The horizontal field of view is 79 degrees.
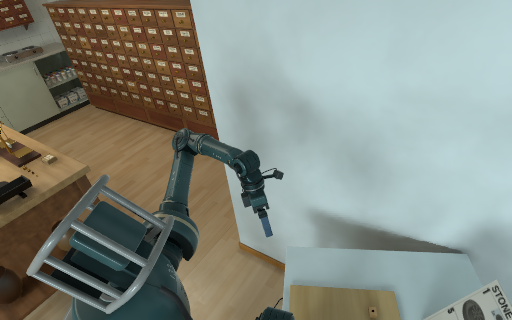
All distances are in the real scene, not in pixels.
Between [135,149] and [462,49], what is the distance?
3.385 m

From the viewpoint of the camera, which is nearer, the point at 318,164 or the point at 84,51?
the point at 318,164

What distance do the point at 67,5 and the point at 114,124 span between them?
146.0 centimetres

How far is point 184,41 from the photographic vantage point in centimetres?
280.9

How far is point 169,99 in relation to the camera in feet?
11.382

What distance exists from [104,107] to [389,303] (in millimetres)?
4468

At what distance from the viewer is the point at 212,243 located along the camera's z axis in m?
2.383

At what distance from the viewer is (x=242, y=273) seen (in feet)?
7.035

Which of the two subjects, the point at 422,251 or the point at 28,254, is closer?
the point at 422,251

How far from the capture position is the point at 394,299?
1.113 meters

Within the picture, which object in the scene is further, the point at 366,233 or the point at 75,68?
the point at 75,68

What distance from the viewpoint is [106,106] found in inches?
173.41

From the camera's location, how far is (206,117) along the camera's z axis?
3276 millimetres

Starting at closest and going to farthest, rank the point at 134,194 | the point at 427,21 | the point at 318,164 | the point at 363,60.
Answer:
the point at 427,21, the point at 363,60, the point at 318,164, the point at 134,194

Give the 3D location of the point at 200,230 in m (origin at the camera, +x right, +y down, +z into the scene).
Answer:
(-0.447, 0.568, 2.503)

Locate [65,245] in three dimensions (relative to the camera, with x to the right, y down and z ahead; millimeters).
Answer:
(-1276, 572, 2081)

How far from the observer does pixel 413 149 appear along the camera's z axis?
1139 millimetres

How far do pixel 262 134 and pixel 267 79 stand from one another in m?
0.299

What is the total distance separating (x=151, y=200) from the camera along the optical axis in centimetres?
286.2

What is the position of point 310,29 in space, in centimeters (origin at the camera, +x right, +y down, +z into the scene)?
(19.5, -46.6, 111.0)

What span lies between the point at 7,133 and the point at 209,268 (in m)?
1.794

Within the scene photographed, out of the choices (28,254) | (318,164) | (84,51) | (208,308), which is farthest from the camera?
(84,51)

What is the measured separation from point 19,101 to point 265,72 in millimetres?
4132
